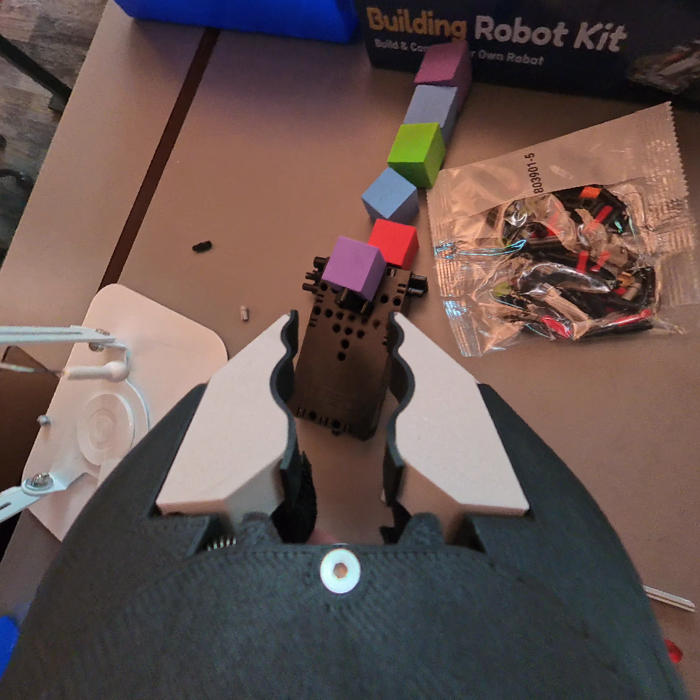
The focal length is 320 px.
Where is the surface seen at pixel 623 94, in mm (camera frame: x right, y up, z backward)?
(152, 143, -181)

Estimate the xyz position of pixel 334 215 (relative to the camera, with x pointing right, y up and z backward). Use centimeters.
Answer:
(-1.2, 9.9, -23.3)

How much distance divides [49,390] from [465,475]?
396mm

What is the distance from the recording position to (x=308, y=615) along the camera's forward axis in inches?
1.76

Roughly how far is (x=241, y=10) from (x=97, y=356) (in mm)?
311

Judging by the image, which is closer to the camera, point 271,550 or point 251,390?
point 271,550

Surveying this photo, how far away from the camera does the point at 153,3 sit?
28.4 cm

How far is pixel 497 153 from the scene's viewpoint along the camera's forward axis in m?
0.20

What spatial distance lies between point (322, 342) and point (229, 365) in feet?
0.34

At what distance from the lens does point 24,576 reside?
289 millimetres

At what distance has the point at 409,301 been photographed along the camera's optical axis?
203 millimetres

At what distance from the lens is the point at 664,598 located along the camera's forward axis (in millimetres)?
157

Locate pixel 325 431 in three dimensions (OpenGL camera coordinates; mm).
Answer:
(-18, -55, -219)

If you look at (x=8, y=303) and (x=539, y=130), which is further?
(x=8, y=303)

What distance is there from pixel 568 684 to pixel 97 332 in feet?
1.05

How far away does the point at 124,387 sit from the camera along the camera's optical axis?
265mm

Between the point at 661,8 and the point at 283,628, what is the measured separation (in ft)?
0.84

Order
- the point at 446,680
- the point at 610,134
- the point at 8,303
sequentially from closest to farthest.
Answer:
the point at 446,680, the point at 610,134, the point at 8,303

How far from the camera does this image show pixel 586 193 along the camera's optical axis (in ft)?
0.59

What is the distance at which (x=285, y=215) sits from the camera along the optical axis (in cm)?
24.6

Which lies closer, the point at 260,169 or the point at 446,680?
the point at 446,680

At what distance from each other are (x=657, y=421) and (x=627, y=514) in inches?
1.97

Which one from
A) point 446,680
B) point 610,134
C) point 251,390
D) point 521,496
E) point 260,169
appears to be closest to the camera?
point 446,680
